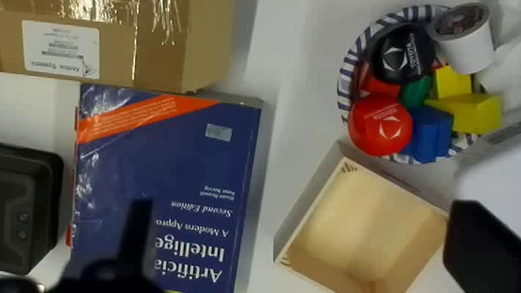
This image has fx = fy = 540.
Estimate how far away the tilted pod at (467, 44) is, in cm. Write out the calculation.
Real size: about 6.1 cm
Edges: (452, 8), (479, 72)
Apparent size = sqrt((479 - 452)^2 + (72 - 8)^2) = 69 px
Distance from the camera = focal length * real size / apparent size = 540 * 6.1 / 69 = 47.7 cm
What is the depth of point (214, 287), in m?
0.586
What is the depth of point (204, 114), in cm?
53.3
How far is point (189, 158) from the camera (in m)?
0.548
